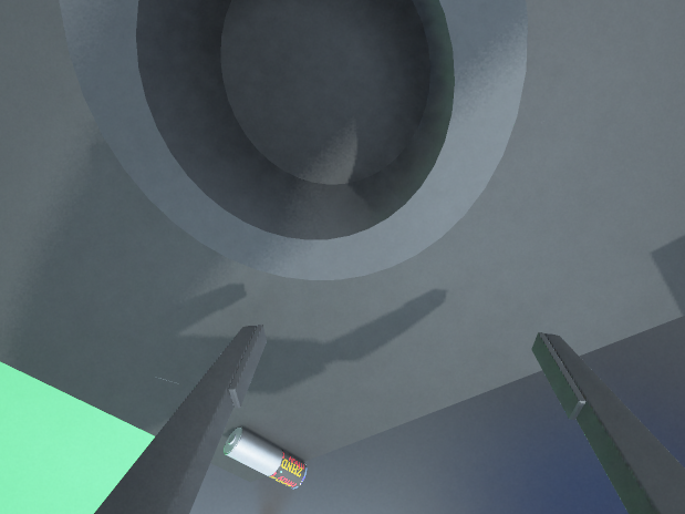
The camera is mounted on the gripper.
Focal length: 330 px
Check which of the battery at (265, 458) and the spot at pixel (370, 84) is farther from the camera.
the battery at (265, 458)
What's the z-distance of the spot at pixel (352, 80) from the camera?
about 4.8 in
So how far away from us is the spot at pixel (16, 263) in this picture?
about 7.4 in
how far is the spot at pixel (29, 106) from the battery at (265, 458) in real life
about 9.9 in
